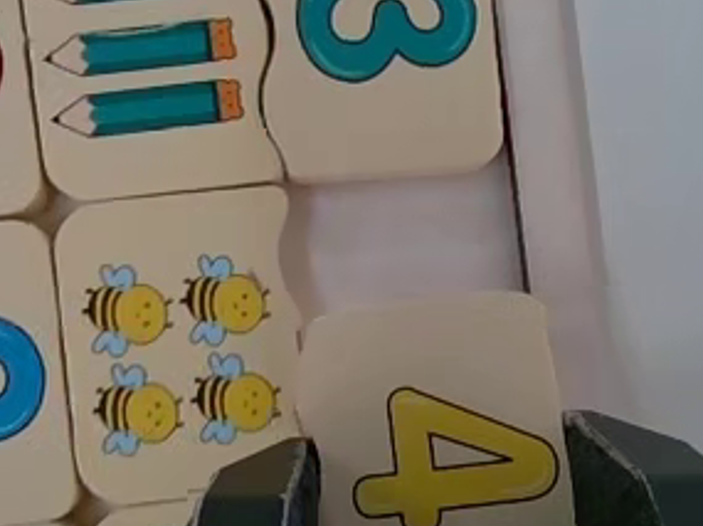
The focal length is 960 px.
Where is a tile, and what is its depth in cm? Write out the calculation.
Position in the image: (144, 11)
Endpoints: (30, 58), (267, 29)
Span in the image = √((267 - 30)² + (58 - 29)²) = 239 px
Physical span ≈ 2.8 cm
Depth = focal length · physical span / span in the image = 960 · 2.8 / 239 = 11.2 cm
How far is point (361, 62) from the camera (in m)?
0.113
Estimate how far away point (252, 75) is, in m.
0.113
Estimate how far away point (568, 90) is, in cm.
11.5
